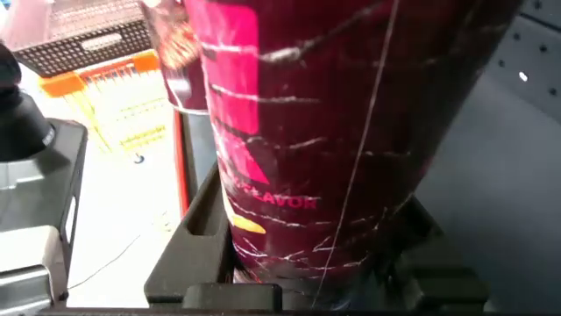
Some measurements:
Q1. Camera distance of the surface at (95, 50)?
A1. 53.0cm

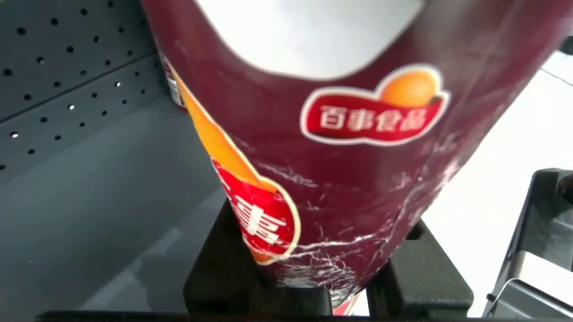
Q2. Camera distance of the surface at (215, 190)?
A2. 28.8cm

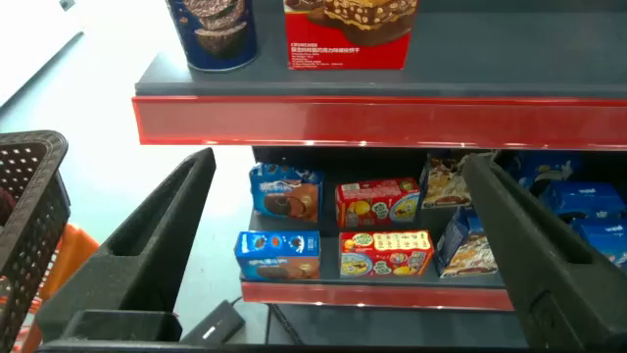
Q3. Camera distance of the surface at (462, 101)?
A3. 24.9cm

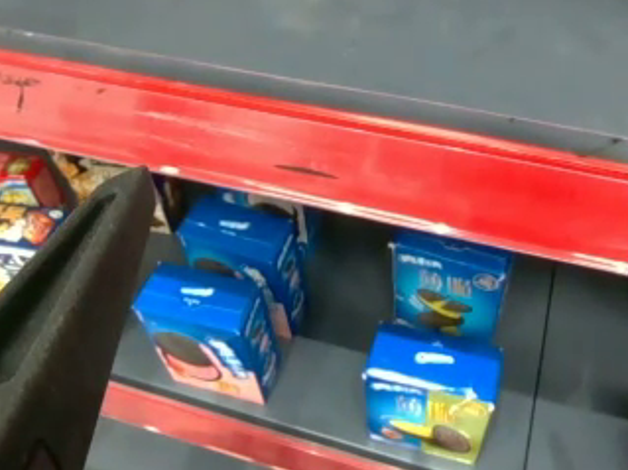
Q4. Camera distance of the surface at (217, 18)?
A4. 28.4cm

